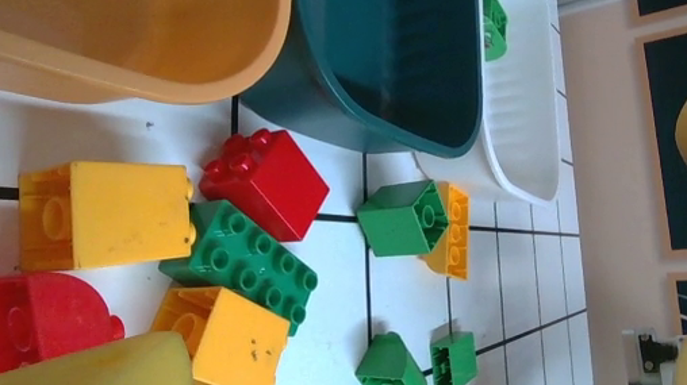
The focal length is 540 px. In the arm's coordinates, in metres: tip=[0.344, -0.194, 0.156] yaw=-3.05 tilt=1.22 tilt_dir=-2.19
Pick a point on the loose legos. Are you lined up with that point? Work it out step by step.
Loose legos: at (240, 258)
Spot straight below the gripper: (17, 353)
Gap right in the image ≈ 0.064 m
Gap up in the image ≈ 0.036 m
Image right, in the arm's axes = (cos(yaw), sin(yaw)) = (cos(-3.05), sin(-3.05)) = (-0.996, -0.091)
Image up, in the arm's axes = (-sin(yaw), cos(yaw)) = (0.091, -0.996)
Move = gap right × image right + gap up × image up = 0.064 × (-0.996, -0.091) + 0.036 × (0.091, -0.996) = (-0.060, -0.042) m
Goal = tip + move = (0.344, -0.194) + (-0.060, -0.042) = (0.284, -0.236) m
Length of the move = √((-0.060)² + (-0.042)²) = 0.073 m
Lined up (within 0.02 m)? 0.073 ≥ 0.02, so no
